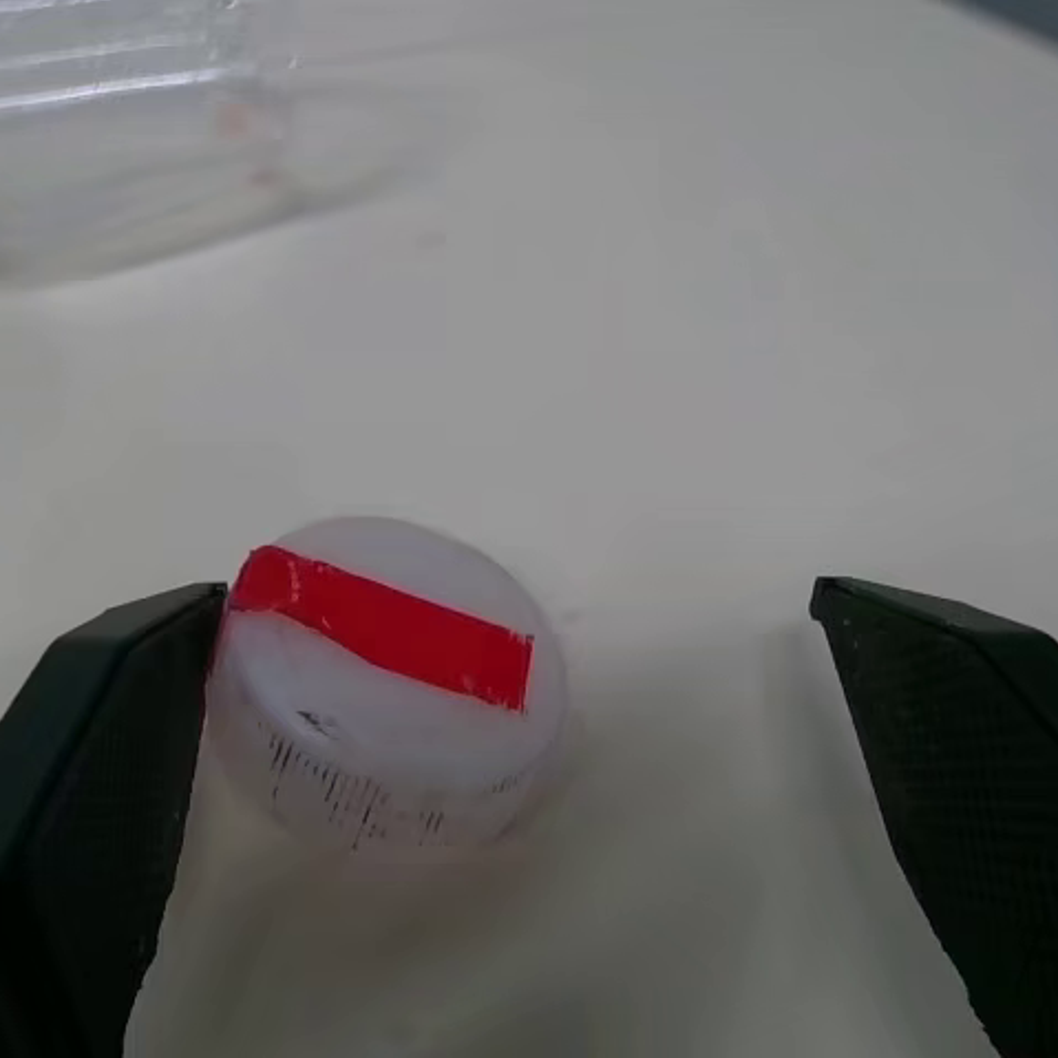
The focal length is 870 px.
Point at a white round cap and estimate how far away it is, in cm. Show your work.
Location: (389, 676)
Edges: (217, 651), (563, 734)
Size in pixels = √((563 − 217)² + (734 − 651)²) = 356 px
True size ≈ 3.7 cm
Depth = focal length × true size ÷ size in pixels = 870 × 3.7 ÷ 356 = 9.0 cm
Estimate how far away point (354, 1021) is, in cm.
8.3
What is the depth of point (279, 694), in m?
0.08
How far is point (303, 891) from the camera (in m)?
0.09
